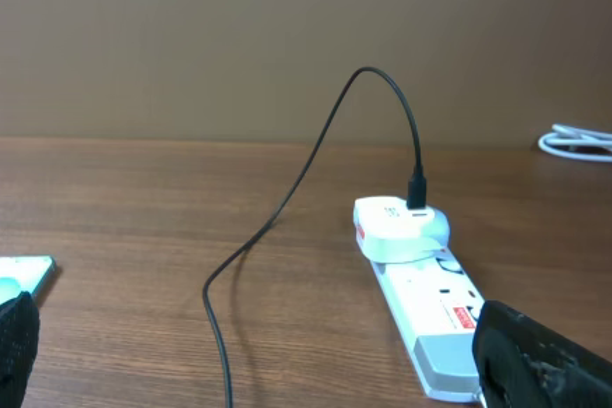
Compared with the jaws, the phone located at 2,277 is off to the left.
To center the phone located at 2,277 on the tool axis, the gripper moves 0.22 m to the left and 0.18 m down.
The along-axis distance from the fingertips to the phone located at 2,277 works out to 0.23 m.
